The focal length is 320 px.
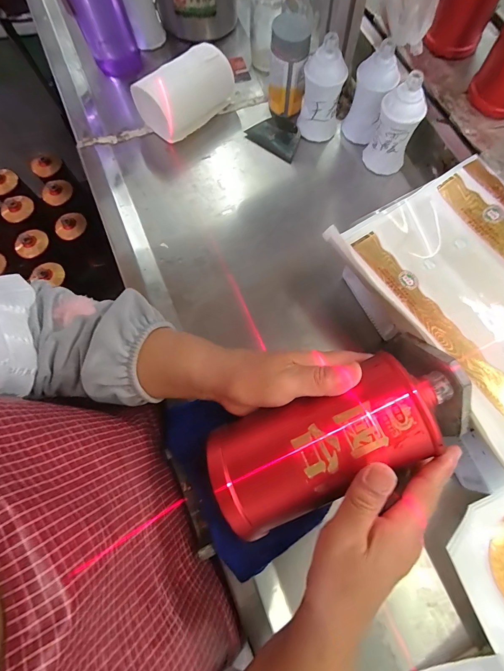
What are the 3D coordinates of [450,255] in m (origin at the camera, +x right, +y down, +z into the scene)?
(0.233, -0.094, 0.355)

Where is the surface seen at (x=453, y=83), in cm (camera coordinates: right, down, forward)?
(31.4, -39.3, 46.6)

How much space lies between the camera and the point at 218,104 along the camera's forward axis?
0.485 m

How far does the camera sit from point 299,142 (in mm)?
475

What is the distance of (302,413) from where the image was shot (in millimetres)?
245

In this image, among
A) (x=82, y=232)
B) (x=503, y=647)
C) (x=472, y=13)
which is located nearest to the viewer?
(x=503, y=647)

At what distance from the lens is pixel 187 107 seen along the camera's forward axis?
0.470 meters

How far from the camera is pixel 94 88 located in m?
0.507

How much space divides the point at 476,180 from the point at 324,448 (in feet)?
1.268

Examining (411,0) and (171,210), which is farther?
(171,210)

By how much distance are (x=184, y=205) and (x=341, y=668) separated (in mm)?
475

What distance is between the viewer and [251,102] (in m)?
0.503

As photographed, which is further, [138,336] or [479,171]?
[479,171]

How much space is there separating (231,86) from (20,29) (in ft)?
5.191

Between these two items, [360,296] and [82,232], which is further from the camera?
[82,232]

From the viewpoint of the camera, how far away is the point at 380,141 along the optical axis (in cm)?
41.9

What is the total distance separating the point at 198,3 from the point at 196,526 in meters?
0.700

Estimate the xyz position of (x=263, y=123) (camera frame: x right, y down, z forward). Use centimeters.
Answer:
(2.0, -32.0, 47.9)

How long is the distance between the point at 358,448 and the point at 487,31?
2.248ft

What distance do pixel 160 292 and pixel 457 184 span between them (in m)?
0.387

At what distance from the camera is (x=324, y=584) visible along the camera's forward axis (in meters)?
0.194

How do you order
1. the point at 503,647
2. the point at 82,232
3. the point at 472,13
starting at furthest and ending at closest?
the point at 82,232 > the point at 472,13 > the point at 503,647

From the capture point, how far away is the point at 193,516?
0.315 metres
